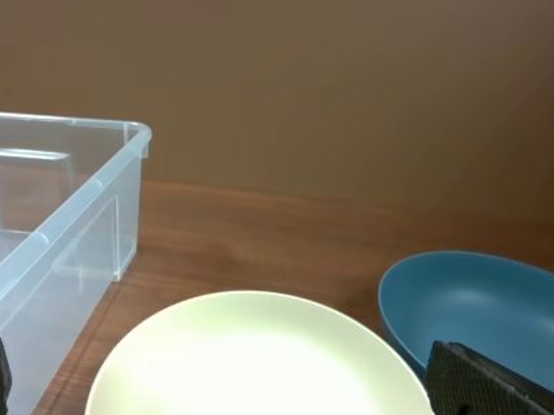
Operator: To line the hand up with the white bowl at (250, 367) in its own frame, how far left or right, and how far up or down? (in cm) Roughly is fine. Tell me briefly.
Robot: The gripper should go 1 cm right and 18 cm down.
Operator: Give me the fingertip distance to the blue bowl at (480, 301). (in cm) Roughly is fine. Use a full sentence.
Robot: Distance from the claw tips to the blue bowl at (480, 301) is estimated at 40 cm.
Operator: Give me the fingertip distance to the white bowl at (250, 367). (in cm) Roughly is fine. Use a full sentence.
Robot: Distance from the claw tips to the white bowl at (250, 367) is estimated at 25 cm.
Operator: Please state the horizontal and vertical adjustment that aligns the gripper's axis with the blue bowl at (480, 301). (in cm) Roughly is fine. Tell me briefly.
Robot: The gripper should go 23 cm right and 19 cm down.
